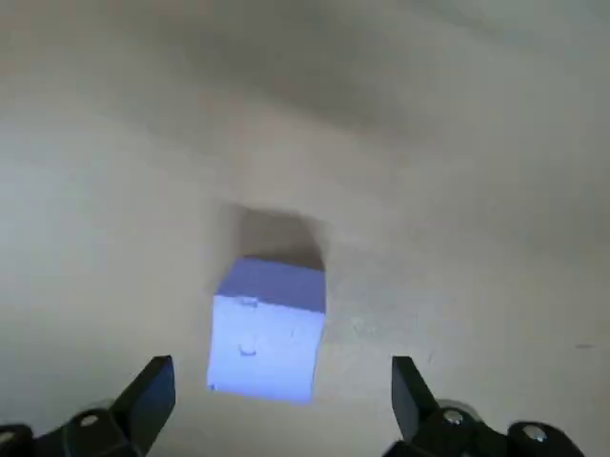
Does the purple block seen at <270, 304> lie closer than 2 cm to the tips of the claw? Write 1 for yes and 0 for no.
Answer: 0
